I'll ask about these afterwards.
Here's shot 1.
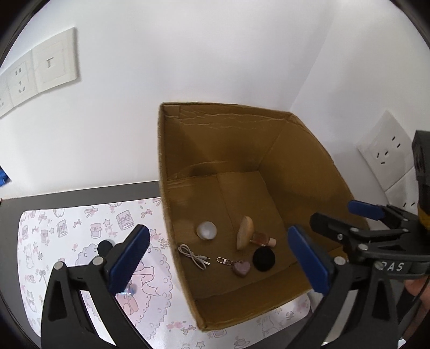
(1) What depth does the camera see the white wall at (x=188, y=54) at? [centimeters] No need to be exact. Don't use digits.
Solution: Seventeen centimetres
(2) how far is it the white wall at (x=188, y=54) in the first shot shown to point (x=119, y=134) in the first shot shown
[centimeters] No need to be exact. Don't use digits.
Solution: Eighteen centimetres
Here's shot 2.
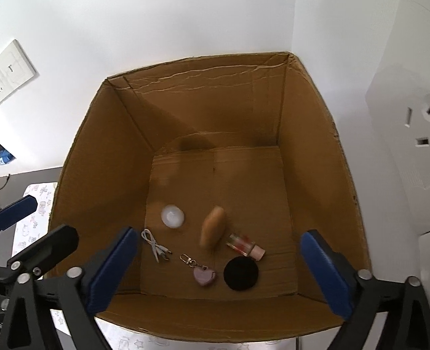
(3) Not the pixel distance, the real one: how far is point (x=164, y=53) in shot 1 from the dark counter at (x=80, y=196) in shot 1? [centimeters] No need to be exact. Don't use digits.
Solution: Thirty-eight centimetres
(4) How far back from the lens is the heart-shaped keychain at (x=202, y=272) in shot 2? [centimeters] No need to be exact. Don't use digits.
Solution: Twenty-seven centimetres
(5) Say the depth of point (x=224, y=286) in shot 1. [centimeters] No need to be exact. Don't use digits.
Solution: Twenty-seven centimetres
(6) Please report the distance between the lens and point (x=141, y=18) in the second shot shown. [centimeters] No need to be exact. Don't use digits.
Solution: Nineteen centimetres
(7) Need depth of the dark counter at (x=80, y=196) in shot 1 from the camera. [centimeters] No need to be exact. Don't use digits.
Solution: Thirty-one centimetres
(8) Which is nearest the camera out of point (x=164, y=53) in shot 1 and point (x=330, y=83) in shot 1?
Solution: Point (x=164, y=53) in shot 1
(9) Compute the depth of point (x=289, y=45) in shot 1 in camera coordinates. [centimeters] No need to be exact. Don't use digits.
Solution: Eighteen centimetres
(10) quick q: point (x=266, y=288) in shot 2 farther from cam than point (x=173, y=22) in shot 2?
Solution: Yes
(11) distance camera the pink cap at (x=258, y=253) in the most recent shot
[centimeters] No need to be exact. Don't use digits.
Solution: Twenty-seven centimetres
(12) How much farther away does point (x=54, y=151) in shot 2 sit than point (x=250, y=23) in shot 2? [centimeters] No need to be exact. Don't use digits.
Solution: Twenty-six centimetres
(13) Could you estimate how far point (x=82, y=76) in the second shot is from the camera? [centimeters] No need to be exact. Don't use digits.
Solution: Twenty-nine centimetres
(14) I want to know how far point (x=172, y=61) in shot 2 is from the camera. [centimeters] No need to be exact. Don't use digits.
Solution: Twenty-five centimetres
